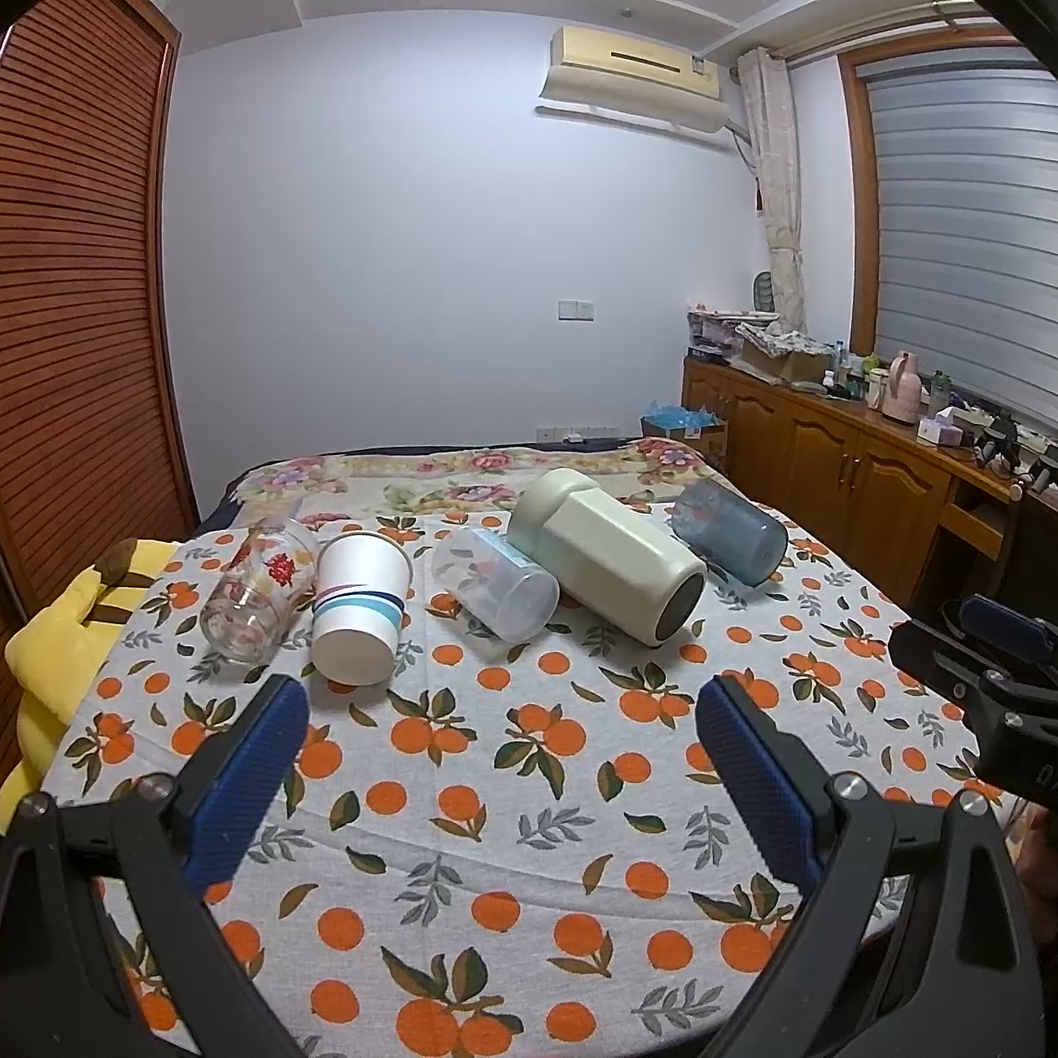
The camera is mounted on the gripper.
**Question:** If you guide a person sharing the camera's view toward the wooden cabinet at (835, 456) by clock directions, with 12 straight ahead, is it closer to 9 o'clock or 3 o'clock?
**Answer:** 3 o'clock

**Question:** After a vertical flip of this frame, where would the blue-grey cup appear: right or left?
**Answer:** right

